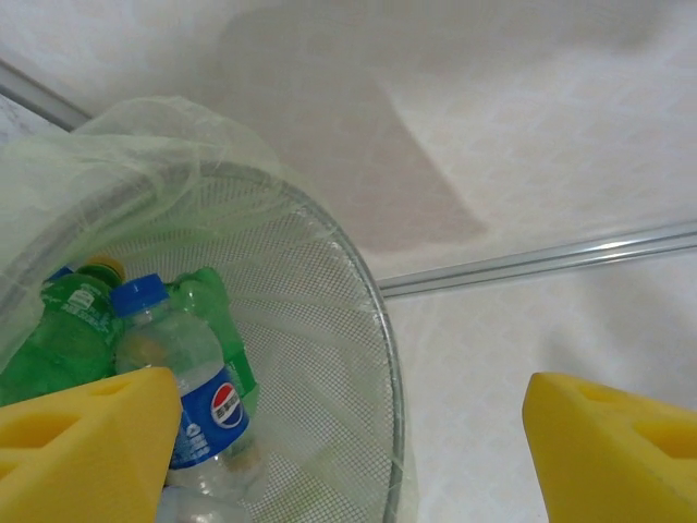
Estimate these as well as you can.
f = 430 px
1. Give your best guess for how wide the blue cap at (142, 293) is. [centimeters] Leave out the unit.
1.8
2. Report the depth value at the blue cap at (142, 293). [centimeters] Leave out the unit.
24.2
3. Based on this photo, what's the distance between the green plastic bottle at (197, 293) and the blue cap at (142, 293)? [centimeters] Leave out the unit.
6.6
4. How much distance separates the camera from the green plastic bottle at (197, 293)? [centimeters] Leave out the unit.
30.7
